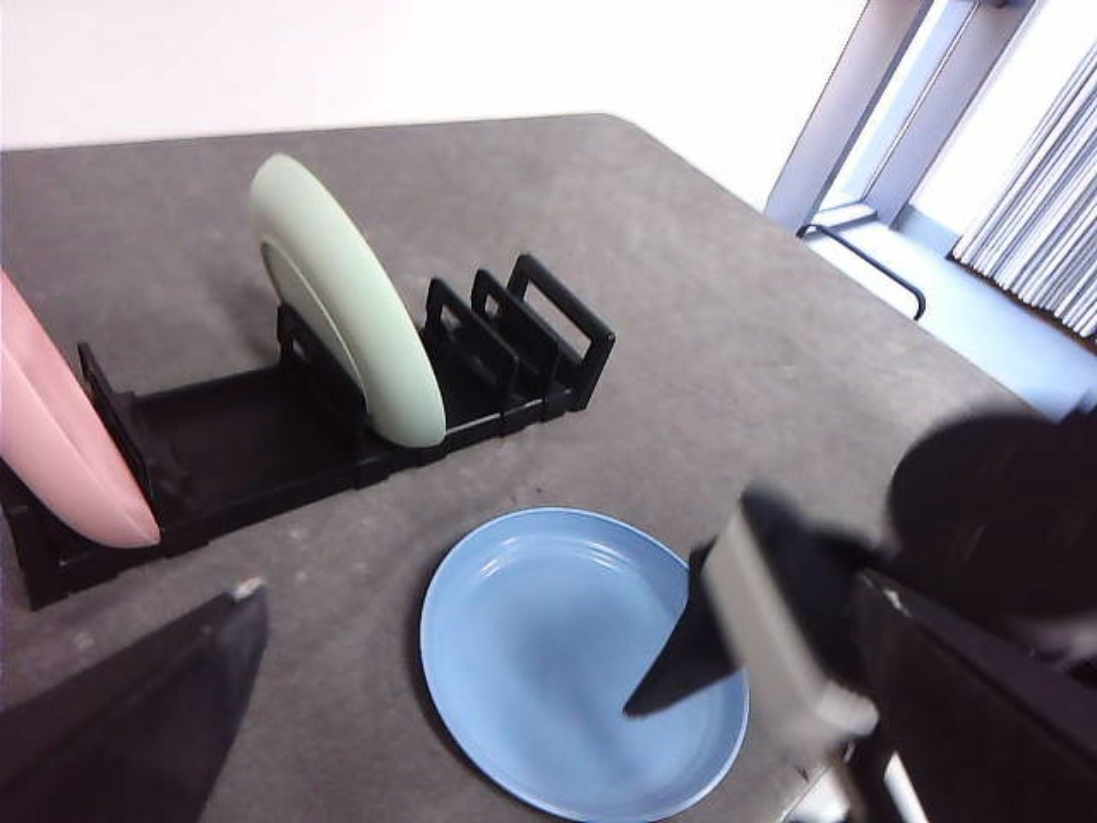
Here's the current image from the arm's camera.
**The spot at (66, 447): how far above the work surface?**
5.2 inches

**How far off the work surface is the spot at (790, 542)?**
9.5 inches

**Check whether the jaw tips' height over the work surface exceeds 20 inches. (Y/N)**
N

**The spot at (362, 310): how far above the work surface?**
6.4 inches

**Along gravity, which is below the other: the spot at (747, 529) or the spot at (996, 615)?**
The spot at (747, 529)

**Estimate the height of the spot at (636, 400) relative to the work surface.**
0.0 inches

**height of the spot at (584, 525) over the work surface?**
0.8 inches

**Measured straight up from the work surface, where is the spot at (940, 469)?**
11.5 inches

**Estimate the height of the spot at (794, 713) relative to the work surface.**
8.9 inches

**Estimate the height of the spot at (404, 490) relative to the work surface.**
0.0 inches

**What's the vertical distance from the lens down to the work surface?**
16.1 inches

